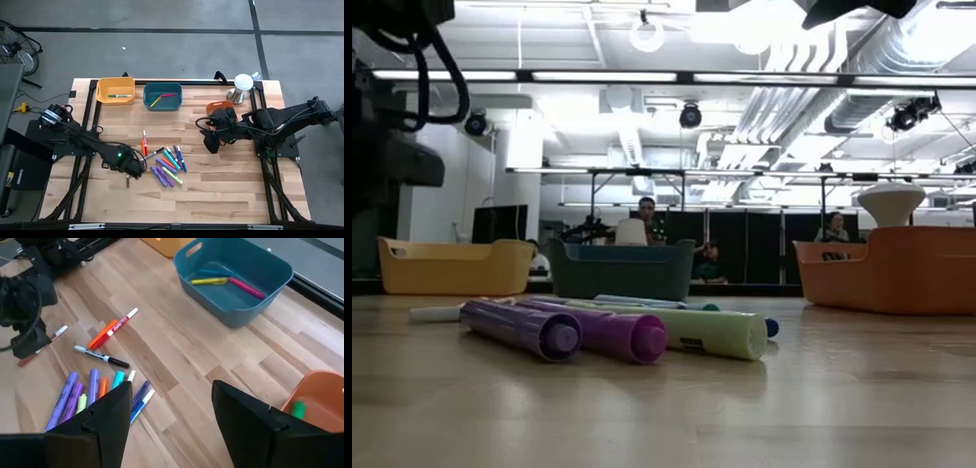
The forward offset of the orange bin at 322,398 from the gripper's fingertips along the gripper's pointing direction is eighteen centimetres.
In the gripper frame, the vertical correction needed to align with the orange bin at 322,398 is twelve centimetres down.
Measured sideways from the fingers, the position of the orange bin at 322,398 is twenty-six centimetres to the right.
